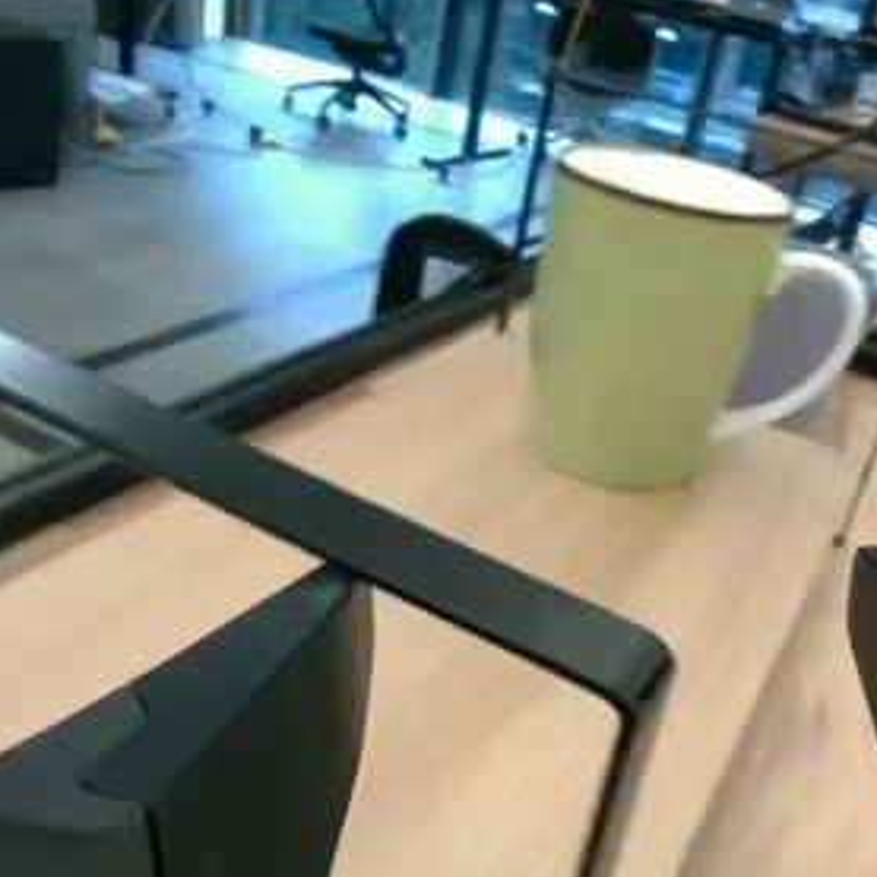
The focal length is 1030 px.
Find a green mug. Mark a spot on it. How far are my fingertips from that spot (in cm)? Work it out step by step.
Where the fingertips would meet: at (609, 598), depth ≈ 11.0 cm
Green mug: at (663, 315), depth ≈ 37.0 cm
Ahead = object depth − fingertip depth = 37.0 − 11.0 = 26.0 cm
Right of the fingertips ≈ 4.4 cm
Down from the fingertips ≈ -5.6 cm
Straight-line distance = √(ahead² + right² + down²) = √(26.0² + 4.4² + (-5.6)²) = 27.0 cm
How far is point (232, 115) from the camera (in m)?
4.225
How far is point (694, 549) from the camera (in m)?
0.374
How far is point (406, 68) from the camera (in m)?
4.461
